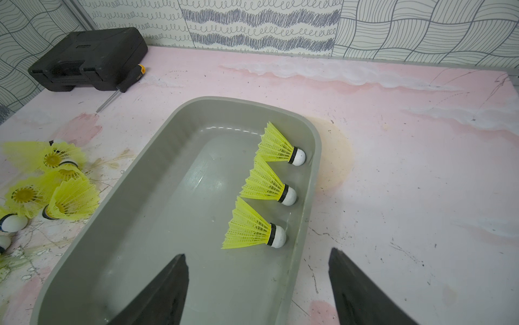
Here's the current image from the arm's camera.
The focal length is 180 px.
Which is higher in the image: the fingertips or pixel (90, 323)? the fingertips
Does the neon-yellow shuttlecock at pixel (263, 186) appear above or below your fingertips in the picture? above
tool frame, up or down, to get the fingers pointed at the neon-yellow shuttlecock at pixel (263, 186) down
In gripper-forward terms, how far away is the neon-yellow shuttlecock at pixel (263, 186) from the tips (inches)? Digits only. 6
